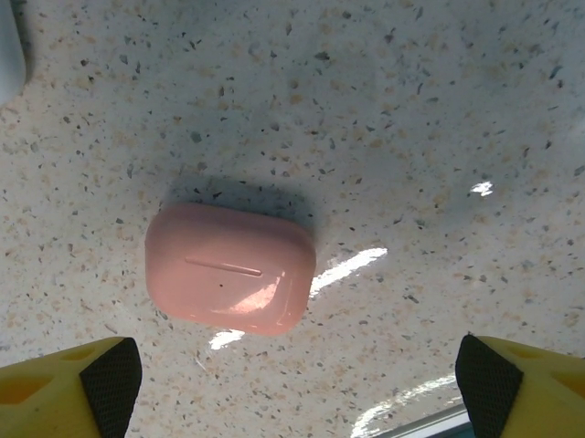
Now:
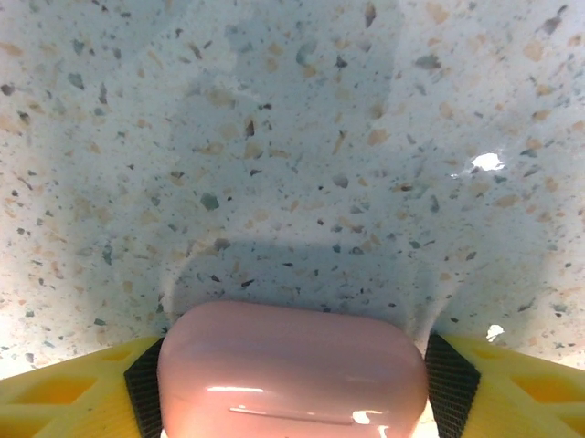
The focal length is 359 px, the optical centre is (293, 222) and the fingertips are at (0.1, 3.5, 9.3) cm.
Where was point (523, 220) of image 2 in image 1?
[388, 157]
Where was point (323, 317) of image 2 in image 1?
[261, 216]
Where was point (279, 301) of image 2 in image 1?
[237, 208]
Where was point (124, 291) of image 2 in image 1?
[138, 198]
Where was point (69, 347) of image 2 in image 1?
[97, 239]
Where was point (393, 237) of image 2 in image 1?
[308, 165]
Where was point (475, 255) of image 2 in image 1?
[361, 180]
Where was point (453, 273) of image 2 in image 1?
[348, 193]
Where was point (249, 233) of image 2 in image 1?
[219, 159]
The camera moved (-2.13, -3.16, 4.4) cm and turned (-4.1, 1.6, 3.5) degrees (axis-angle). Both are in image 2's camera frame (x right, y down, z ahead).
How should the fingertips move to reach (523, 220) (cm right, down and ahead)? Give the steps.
Match in image 1: (388, 157)
Lens distortion: small
Without the rotation = (388, 157) rotated by (4.1, -1.6, -3.5) degrees = (374, 125)
Shift in x = 374 - 523 = -149 px
Pixels from centre = 374 - 293 = 81 px
Depth = (focal length * move right - pixels from centre * move ahead) / shift = (359 * (-2.13) - 81 * 4.4) / (-149) = (-764.67 - 356.4) / (-149) = -1121.07 / (-149) = 7.5 cm
Right of the camera = (x - centre x) * depth / focal length = (523 - 293) * 7.5 / 359 = 4.8 cm
Down from the camera = (y - centre y) * depth / focal length = (220 - 222) * 7.5 / 359 = 0.0 cm
From the fingertips = (right, down, depth) - fingertips = (4.8, 0.0, 7.5) - (0.1, 3.5, 9.3) = (4.7, -3.5, -1.8) cm
If I closed now, would that point be between the fingertips? no
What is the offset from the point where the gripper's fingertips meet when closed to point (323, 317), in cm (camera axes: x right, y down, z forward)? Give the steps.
Match in image 1: (261, 216)
Lens distortion: small
Without the rotation = (261, 216) rotated by (4.1, -1.6, -3.5) degrees = (250, 192)
Shift in y = 192 - 317 = -125 px
Pixels from centre = 192 - 222 = -30 px
Depth = (focal length * move down - pixels from centre * move ahead) / shift = (359 * (-3.16) - (-30) * 4.4) / (-125) = (-1134.44 - (-132)) / (-125) = -1002.44 / (-125) = 8.0 cm
Right of the camera = (x - centre x) * depth / focal length = (323 - 293) * 8.0 / 359 = 0.7 cm
Down from the camera = (y - centre y) * depth / focal length = (317 - 222) * 8.0 / 359 = 2.1 cm
From the fingertips = (right, down, depth) - fingertips = (0.7, 2.1, 8.0) - (0.1, 3.5, 9.3) = (0.6, -1.4, -1.3) cm
If I closed now, would that point be between the fingertips? maybe
